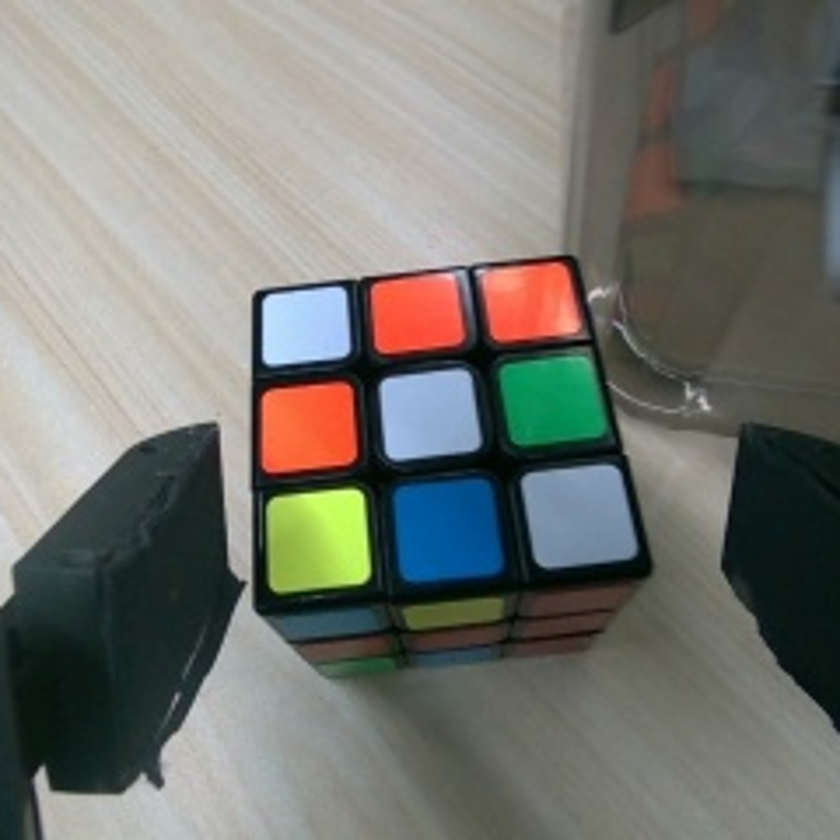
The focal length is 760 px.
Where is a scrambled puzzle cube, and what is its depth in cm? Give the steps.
Position in the image: (453, 537)
Opposite edges: (256, 487), (618, 448)
Span in the image = √((618 - 256)² + (487 - 448)²) = 364 px
Physical span ≈ 5.4 cm
Depth = focal length × physical span / span in the image = 760 × 5.4 / 364 = 11.3 cm
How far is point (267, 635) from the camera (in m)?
0.158
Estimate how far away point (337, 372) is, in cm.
12.2
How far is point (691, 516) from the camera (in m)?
0.165
